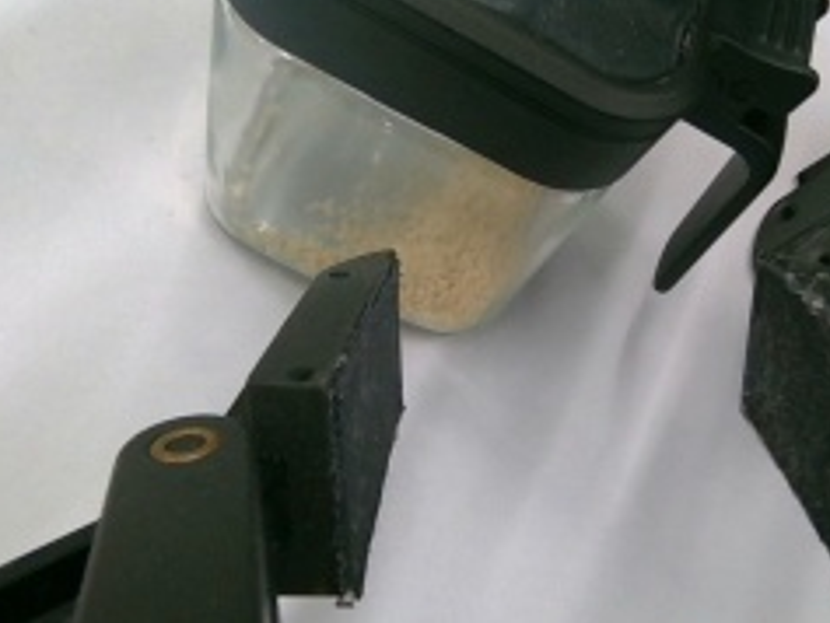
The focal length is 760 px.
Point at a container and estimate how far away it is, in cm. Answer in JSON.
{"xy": [478, 29], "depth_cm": 9.9}
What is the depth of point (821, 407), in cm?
8.8
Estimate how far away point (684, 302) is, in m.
0.208
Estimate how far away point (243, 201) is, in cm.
15.2
